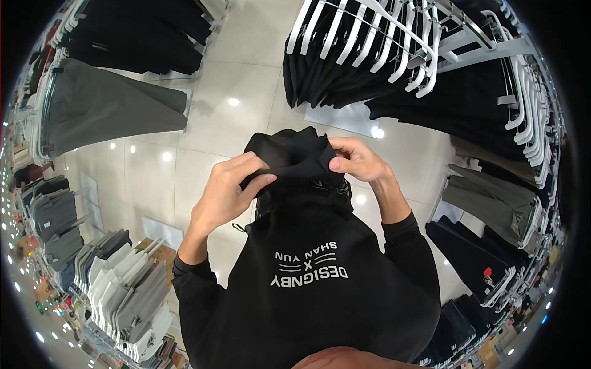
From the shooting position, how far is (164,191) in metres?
1.58

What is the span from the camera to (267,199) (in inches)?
20.87

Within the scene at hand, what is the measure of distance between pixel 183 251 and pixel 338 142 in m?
0.34

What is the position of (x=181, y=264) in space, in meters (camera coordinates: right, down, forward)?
(-0.219, 0.160, 0.333)

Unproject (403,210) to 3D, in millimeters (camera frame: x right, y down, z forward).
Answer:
(261, 47, 354)

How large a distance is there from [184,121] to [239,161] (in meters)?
1.22

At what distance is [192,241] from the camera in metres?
0.28

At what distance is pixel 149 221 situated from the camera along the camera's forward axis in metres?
1.69

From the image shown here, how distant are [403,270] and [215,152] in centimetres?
157.3

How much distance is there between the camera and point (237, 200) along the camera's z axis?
0.26m

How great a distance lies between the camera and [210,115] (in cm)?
143.7

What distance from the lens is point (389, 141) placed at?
140.4cm

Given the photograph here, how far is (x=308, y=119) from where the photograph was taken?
136.0cm

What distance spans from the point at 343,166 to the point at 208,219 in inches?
8.36

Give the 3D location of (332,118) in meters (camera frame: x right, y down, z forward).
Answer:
(0.367, -0.536, 1.349)

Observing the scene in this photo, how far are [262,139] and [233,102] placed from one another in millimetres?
1242

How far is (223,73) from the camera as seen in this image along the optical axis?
130.9cm
